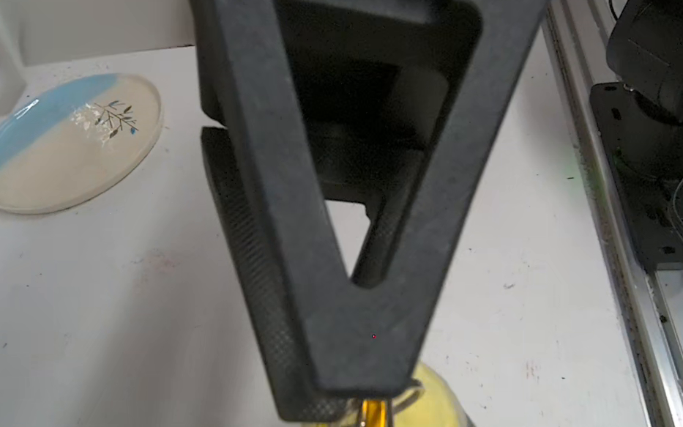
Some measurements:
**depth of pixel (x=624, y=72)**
344mm

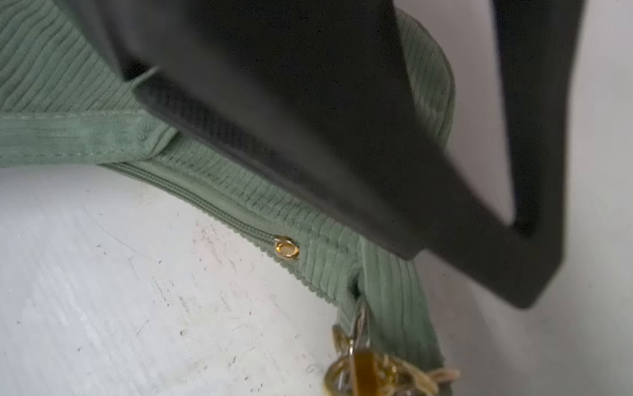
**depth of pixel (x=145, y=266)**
189mm

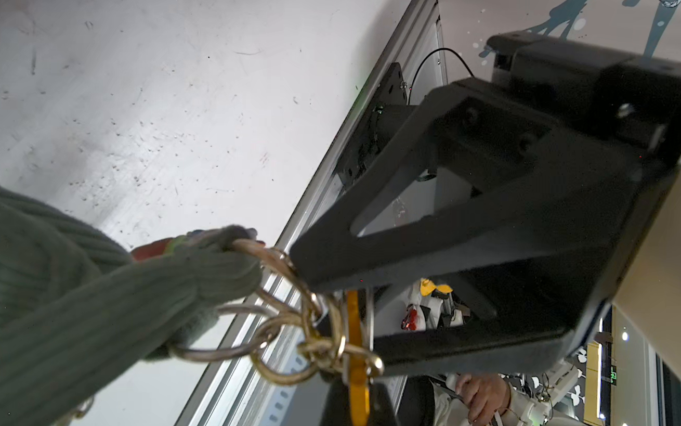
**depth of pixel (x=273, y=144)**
311mm

